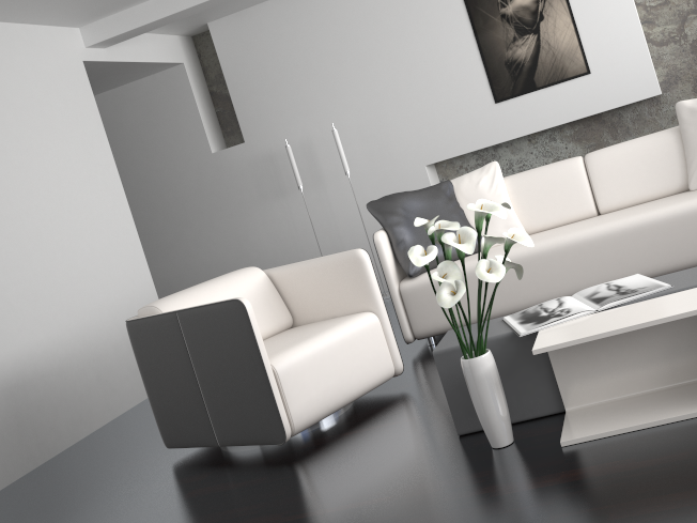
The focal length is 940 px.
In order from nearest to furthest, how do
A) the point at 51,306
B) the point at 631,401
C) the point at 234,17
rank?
the point at 631,401
the point at 51,306
the point at 234,17

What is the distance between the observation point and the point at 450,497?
2831 millimetres

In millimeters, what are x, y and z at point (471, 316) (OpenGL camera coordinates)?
(633, -276, -4818)

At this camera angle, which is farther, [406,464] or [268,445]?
[268,445]

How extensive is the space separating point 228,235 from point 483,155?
7.31 ft

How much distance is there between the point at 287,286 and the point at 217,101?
3801 millimetres

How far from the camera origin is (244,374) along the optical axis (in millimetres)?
3872

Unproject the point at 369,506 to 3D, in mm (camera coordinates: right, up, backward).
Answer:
(68, -752, -2988)

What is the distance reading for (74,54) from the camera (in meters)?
6.40

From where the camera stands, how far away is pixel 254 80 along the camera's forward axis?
299 inches

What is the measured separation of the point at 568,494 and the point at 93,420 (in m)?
3.78

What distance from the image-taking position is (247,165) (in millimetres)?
7760

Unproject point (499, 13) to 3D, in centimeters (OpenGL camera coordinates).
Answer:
(113, 185, -686)

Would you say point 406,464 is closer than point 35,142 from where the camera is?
Yes

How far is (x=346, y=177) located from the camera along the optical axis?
24.6ft

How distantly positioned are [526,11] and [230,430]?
416 centimetres

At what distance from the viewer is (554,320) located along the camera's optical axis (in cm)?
313

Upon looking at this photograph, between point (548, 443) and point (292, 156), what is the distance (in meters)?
4.73

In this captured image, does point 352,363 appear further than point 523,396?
Yes

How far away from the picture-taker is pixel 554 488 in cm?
264

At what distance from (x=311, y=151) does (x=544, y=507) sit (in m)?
5.31

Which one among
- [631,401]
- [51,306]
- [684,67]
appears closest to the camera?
[631,401]

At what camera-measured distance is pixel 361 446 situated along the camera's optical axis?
3.64 m
